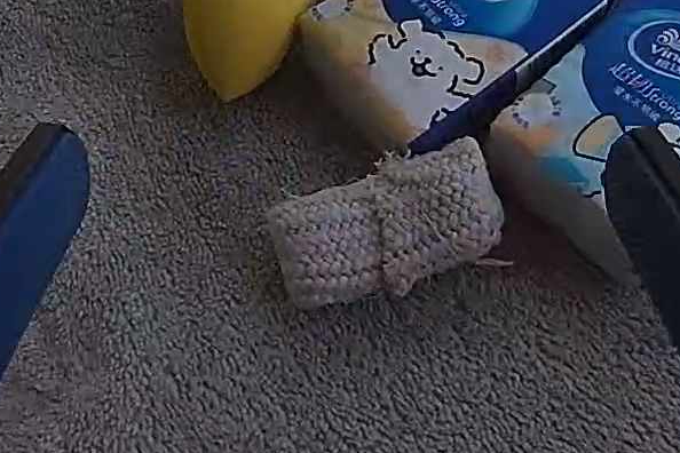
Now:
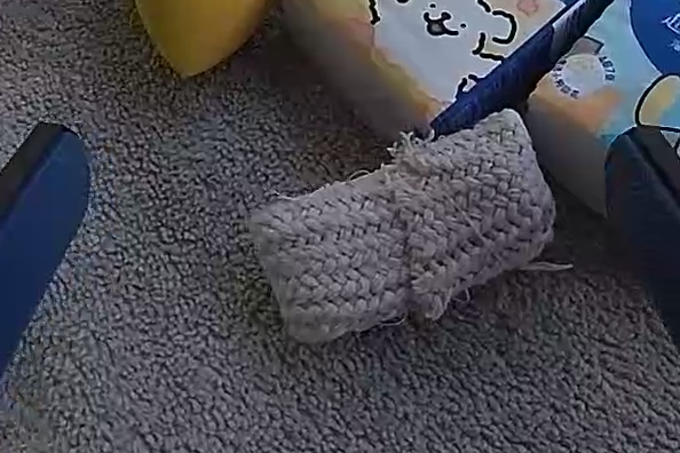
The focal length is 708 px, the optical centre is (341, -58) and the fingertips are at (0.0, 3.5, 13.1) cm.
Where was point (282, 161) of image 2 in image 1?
[298, 169]
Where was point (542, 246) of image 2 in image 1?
[489, 245]
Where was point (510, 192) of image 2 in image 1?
[462, 201]
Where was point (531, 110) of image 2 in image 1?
[491, 137]
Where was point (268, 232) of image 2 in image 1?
[279, 222]
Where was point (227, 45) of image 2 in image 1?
[258, 76]
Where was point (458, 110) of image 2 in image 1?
[430, 135]
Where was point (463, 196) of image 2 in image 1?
[426, 202]
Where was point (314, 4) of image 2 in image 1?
[324, 47]
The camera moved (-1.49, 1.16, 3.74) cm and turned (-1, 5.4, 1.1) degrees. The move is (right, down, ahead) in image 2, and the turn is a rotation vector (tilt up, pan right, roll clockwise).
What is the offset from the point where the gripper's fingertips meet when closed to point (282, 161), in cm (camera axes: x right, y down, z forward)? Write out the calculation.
Same point in image 1: (298, 169)
Lens distortion: small
Without the rotation = (298, 169) rotated by (1, -5.4, -1.1) degrees = (235, 159)
Parallax in x = 235 − 282 = -47 px
Pixels from centre = 235 − 341 = -106 px
Depth = (focal length × move right − pixels from centre × move ahead) ÷ parallax = (708 × (-1.49) − (-106) × 3.74) ÷ (-47) = (-1054.92 − (-396.44)) ÷ (-47) = -658.48 ÷ (-47) = 14.0 cm
Right of the camera ≈ -1.2 cm
Down from the camera ≈ 4.5 cm
From the fingertips = (right, down, depth) − fingertips = (-1.2, 4.5, 14.0) − (0.0, 3.5, 13.1) = (-1.2, 1.0, 0.9) cm
Between the fingers? maybe
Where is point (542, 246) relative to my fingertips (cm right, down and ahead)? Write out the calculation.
Same point in image 1: (489, 245)
Lens distortion: large, but it mostly cancels out here
Without the rotation = (489, 245) rotated by (1, -5.4, -1.1) degrees = (425, 224)
Parallax in x = 425 − 542 = -117 px
Pixels from centre = 425 − 341 = 84 px
Depth = (focal length × move right − pixels from centre × move ahead) ÷ parallax = (708 × (-1.49) − 84 × 3.74) ÷ (-117) = (-1054.92 − 314.16) ÷ (-117) = -1369.08 ÷ (-117) = 11.7 cm
Right of the camera ≈ 3.6 cm
Down from the camera ≈ 5.5 cm
From the fingertips = (right, down, depth) − fingertips = (3.6, 5.5, 11.7) − (0.0, 3.5, 13.1) = (3.6, 2.0, -1.4) cm
Between the fingers? maybe
